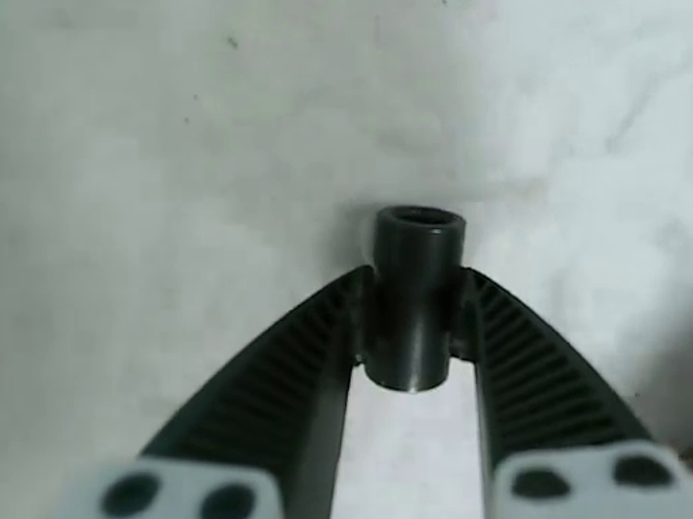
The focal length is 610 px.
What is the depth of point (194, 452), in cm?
7.7
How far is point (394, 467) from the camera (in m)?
0.165
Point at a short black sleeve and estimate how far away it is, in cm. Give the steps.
Position in the image: (417, 310)
Endpoints: (398, 389), (427, 207)
Size in the image = sqrt((427 - 398)^2 + (389 - 207)^2) = 184 px
Physical size ≈ 3.9 cm
Distance = focal length * physical size / size in the image = 610 * 3.9 / 184 = 12.9 cm
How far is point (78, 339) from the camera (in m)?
0.148
